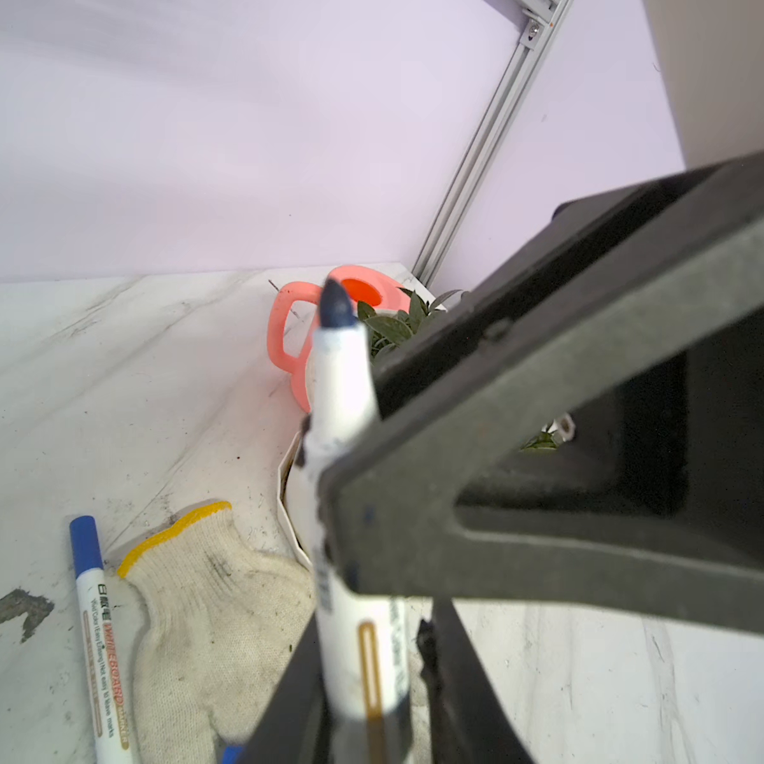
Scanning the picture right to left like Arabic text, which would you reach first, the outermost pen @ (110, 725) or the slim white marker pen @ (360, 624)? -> the slim white marker pen
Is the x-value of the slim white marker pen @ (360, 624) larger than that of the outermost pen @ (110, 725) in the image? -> yes
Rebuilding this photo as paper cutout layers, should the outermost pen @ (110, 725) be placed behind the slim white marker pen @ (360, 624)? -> yes
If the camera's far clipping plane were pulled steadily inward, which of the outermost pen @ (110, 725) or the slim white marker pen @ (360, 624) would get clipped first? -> the outermost pen
